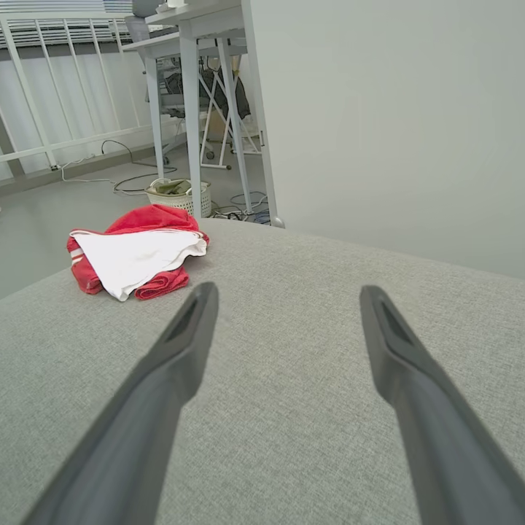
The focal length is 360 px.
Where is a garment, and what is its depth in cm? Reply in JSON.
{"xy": [149, 249], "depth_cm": 43.8}
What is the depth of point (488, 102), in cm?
49.3
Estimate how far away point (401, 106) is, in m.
0.58
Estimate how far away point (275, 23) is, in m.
0.67
